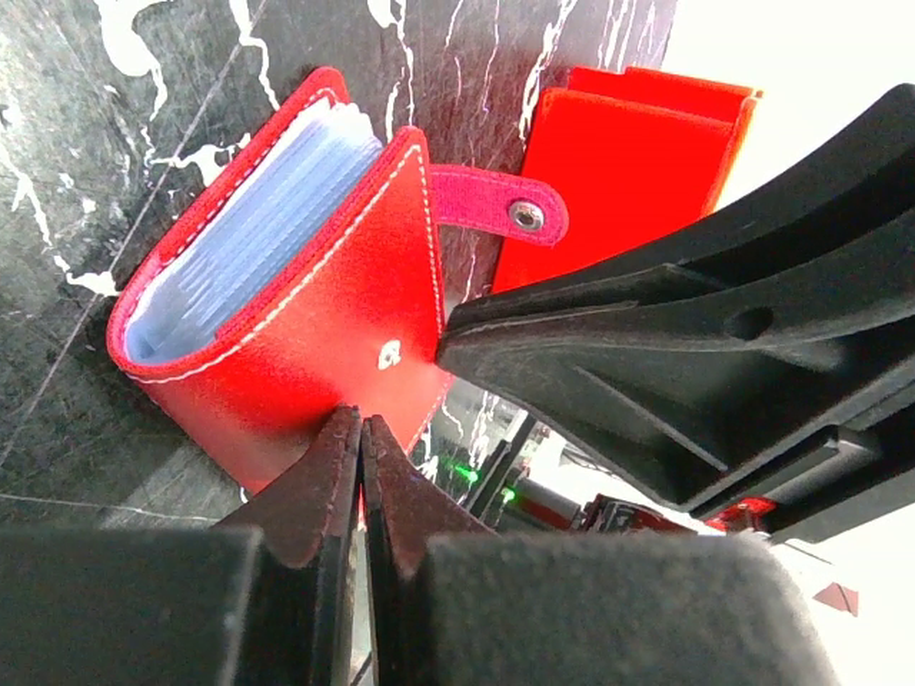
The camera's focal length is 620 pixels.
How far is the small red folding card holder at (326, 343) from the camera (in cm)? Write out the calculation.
Real size: about 7.4 cm
Edge pixels: (208, 451), (425, 145)
Size in pixels = sqrt((425 - 208)^2 + (451 - 145)^2) = 375 px
Depth = focal length * real size / size in pixels = 620 * 7.4 / 375 = 12.2 cm
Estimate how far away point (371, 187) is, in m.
0.11
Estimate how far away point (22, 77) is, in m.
0.08
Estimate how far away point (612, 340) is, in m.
0.15
